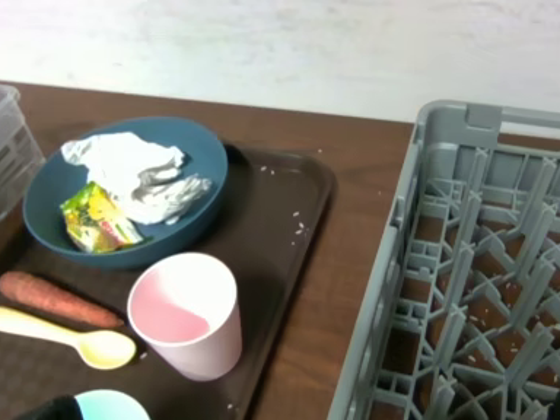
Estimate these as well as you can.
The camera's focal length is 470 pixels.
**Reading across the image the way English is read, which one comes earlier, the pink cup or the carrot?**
the carrot

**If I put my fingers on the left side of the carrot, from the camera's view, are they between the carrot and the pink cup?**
no

